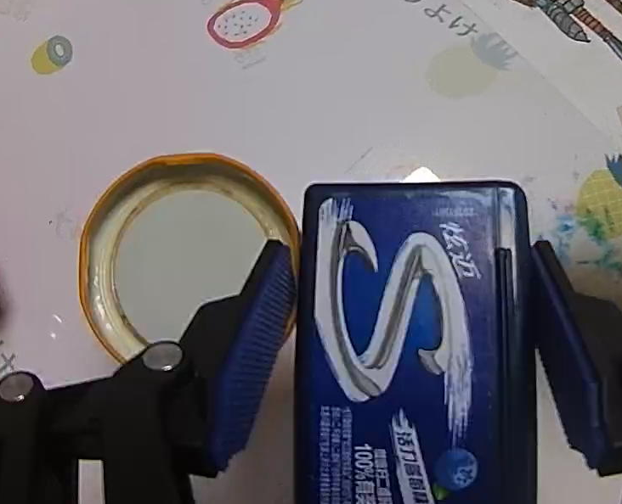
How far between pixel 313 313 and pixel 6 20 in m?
0.281

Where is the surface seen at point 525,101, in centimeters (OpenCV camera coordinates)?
(11.0, -7.6, 24.5)

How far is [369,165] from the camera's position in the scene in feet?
0.766

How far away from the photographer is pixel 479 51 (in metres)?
0.256

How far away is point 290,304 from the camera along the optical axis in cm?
12.2

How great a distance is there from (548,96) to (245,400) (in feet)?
0.767

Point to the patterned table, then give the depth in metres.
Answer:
(320,3), 0.264 metres

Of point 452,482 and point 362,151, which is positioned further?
point 362,151

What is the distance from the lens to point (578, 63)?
25.5cm

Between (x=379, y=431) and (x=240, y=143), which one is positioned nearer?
(x=379, y=431)

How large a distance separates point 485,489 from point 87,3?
30.3 centimetres

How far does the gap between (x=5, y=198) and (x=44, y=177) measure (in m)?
0.024

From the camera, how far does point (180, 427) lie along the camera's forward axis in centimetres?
7.7

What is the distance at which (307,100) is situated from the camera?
24.4cm

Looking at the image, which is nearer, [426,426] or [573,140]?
[426,426]

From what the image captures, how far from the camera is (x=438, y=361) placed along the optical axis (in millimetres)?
101

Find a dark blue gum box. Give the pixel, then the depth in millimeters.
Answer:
(414,368), 102 millimeters

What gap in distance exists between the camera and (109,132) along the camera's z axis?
237 mm

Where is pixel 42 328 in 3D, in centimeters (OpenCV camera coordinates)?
(-11.7, 3.9, 20.7)

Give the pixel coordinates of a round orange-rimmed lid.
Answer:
[184,254]
